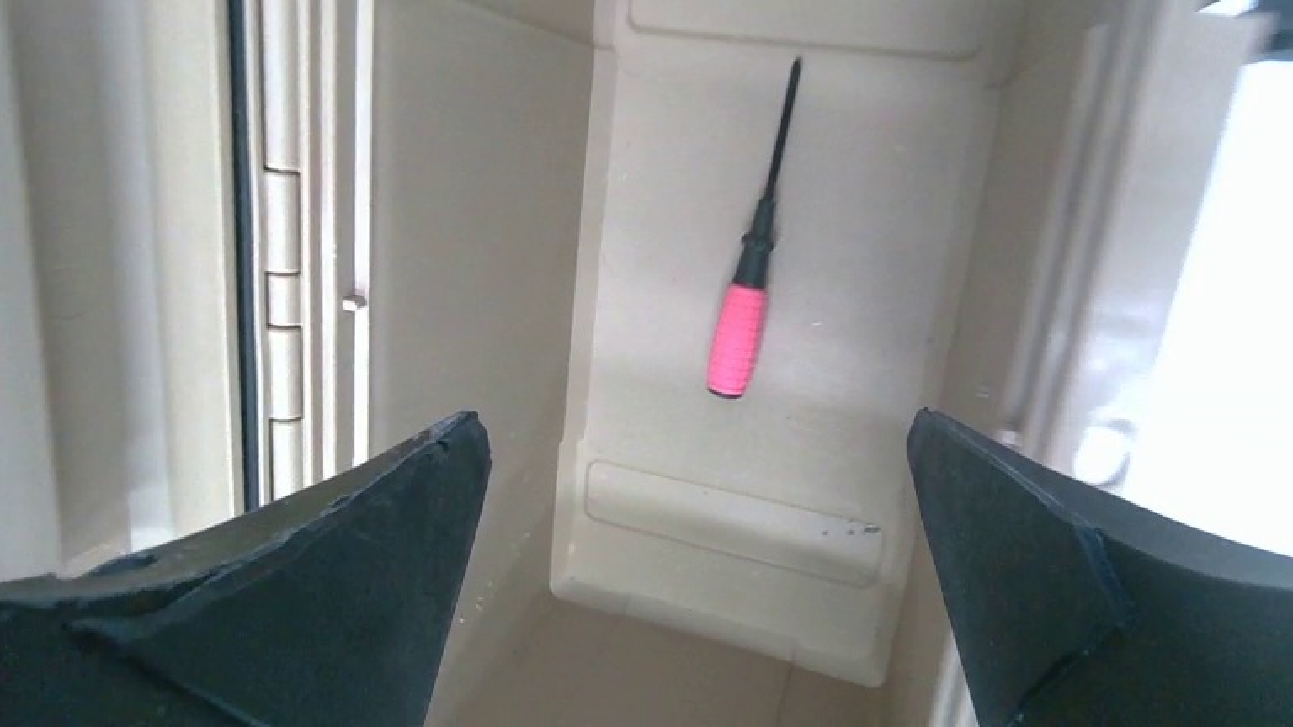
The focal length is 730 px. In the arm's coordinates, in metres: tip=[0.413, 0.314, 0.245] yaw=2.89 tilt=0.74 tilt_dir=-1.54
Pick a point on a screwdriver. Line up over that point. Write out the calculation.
Screwdriver: at (738, 340)
Where the gripper would land: (815, 290)
Error right in the image ≈ -0.035 m
Error up in the image ≈ -0.024 m
Image right, in the arm's axes = (cos(yaw), sin(yaw)) = (cos(2.89), sin(2.89)) = (-0.969, 0.249)
Image up, in the arm's axes = (-sin(yaw), cos(yaw)) = (-0.249, -0.969)
Move = error right × image right + error up × image up = -0.035 × (-0.969, 0.249) + (-0.024) × (-0.249, -0.969) = (0.040, 0.015) m
New position = tip + move = (0.413, 0.314) + (0.040, 0.015) = (0.453, 0.329) m
Length of the move = √(0.040² + 0.015²) = 0.043 m
Already lined up (within 0.02 m)? 0.043 ≥ 0.02, so no
